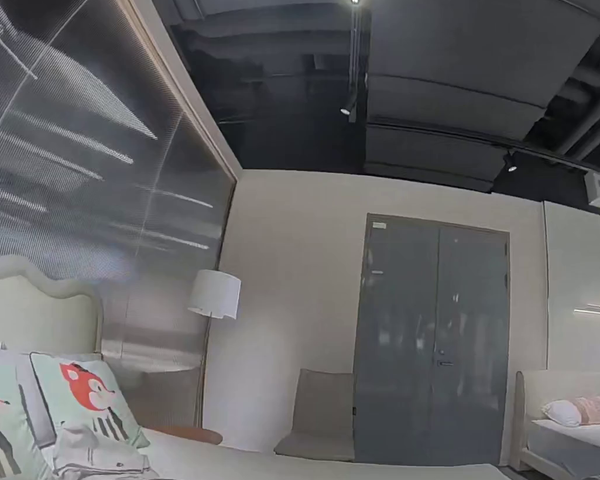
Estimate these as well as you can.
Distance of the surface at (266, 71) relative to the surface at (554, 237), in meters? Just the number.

3.531

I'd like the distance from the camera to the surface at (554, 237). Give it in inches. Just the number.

108.2

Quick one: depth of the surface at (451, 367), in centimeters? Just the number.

252.4

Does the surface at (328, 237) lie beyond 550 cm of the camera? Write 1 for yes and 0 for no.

0

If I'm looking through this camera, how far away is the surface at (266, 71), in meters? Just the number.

3.445

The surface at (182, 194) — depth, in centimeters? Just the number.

254.5

